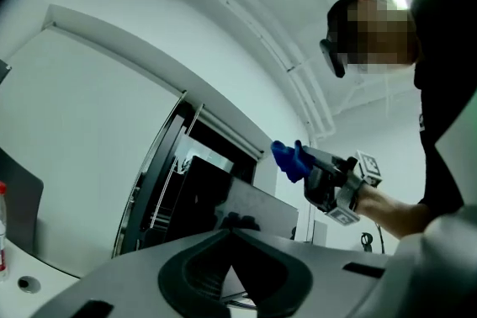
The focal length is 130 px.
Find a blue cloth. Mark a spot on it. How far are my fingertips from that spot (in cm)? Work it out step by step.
Where the fingertips would meet: at (239, 228), depth ≈ 11.0 cm
Blue cloth: at (294, 161), depth ≈ 24.4 cm
Ahead = object depth − fingertip depth = 24.4 − 11.0 = 13.4 cm
Right of the fingertips ≈ 12.3 cm
Down from the fingertips ≈ -7.0 cm
Total distance = √(ahead² + right² + down²) = √(13.4² + 12.3² + (-7.0)²) = 19.5 cm
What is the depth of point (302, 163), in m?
0.242
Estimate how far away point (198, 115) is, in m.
0.808
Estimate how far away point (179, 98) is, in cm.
67.9
